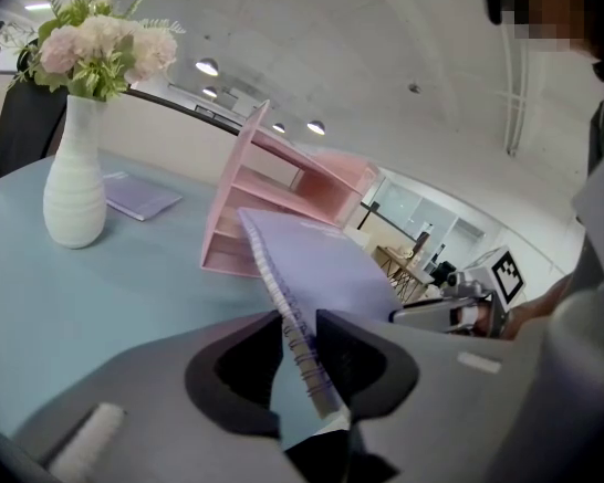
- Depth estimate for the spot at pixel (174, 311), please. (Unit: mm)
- It's about 171 mm away.
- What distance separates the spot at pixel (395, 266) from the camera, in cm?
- I'd say 175.5 cm.
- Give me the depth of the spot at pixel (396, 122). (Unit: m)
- It's about 3.205 m away.
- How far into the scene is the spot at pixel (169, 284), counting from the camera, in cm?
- Approximately 19.5 cm.
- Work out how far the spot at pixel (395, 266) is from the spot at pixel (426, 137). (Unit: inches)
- Around 126.2 in, point to point.
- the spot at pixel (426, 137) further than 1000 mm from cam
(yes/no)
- Yes.
